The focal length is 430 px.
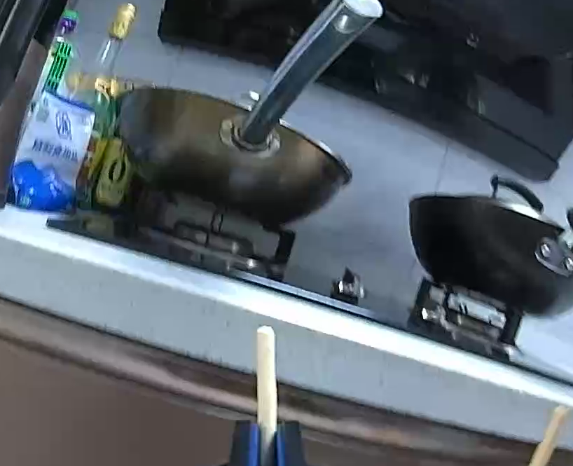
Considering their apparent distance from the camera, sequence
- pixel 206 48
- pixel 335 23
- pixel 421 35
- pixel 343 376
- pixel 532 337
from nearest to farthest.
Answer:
1. pixel 335 23
2. pixel 343 376
3. pixel 421 35
4. pixel 206 48
5. pixel 532 337

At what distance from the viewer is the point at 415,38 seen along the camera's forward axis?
73.6cm

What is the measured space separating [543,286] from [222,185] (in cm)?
42.0

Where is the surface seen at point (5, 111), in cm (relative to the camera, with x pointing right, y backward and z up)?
(-26.5, -34.2, 13.3)

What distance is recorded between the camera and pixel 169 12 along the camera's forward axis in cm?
75.2

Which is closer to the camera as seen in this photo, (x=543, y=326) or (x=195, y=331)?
(x=195, y=331)

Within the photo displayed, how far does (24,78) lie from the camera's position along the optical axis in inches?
14.15

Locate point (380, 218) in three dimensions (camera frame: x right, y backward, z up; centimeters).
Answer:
(19.2, -87.8, 3.4)

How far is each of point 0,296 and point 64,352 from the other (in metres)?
0.066

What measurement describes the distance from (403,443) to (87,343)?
246 millimetres

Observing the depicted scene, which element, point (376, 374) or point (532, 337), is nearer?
point (376, 374)

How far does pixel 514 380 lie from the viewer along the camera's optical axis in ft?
1.062

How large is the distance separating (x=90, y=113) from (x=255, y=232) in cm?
29.2

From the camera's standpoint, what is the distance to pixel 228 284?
1.056 ft

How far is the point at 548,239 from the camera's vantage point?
443 millimetres

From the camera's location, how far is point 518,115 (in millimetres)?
789

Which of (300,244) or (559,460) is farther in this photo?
(300,244)

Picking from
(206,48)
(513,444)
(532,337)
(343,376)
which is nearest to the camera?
(343,376)

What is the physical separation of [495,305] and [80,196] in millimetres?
628

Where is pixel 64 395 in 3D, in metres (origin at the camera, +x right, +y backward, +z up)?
(-0.162, -0.266, -0.112)

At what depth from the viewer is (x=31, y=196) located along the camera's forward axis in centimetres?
46.1

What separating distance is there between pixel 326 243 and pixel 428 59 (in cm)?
42.8

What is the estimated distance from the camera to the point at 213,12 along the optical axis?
2.471 ft
